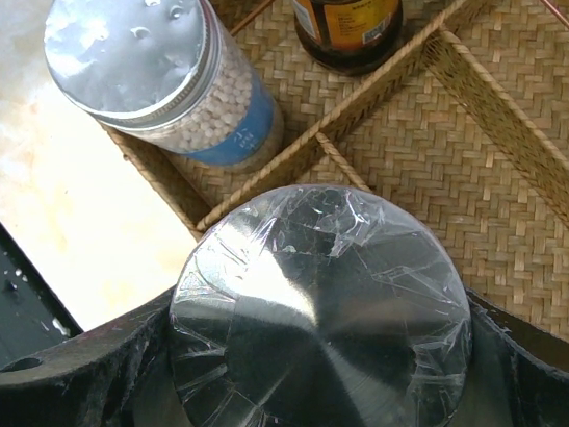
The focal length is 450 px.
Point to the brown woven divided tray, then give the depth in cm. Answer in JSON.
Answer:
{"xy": [561, 171], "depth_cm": 22.4}

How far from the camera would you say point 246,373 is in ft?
0.327

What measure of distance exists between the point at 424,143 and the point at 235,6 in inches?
5.78

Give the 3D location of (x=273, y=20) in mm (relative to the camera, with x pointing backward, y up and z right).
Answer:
(-302, 129, -7)

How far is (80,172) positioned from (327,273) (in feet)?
0.911

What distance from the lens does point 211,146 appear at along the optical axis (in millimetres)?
213

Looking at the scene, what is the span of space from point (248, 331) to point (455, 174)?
0.220m

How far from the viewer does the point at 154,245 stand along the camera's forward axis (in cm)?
31.8

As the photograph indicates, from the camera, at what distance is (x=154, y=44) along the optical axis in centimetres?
15.4

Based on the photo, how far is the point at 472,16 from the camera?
270mm

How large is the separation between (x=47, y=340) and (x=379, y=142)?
0.869 ft

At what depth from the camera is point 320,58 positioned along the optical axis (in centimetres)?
27.1

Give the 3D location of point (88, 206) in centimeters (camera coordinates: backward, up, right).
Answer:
(-32.7, 0.5, -13.4)

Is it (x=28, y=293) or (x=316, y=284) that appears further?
(x=28, y=293)

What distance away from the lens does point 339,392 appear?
96mm

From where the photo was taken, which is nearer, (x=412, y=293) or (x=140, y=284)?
(x=412, y=293)

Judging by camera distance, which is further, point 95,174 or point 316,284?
point 95,174

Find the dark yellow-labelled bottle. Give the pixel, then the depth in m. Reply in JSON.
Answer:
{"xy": [342, 15], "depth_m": 0.206}

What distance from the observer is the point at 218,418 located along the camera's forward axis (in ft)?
0.332
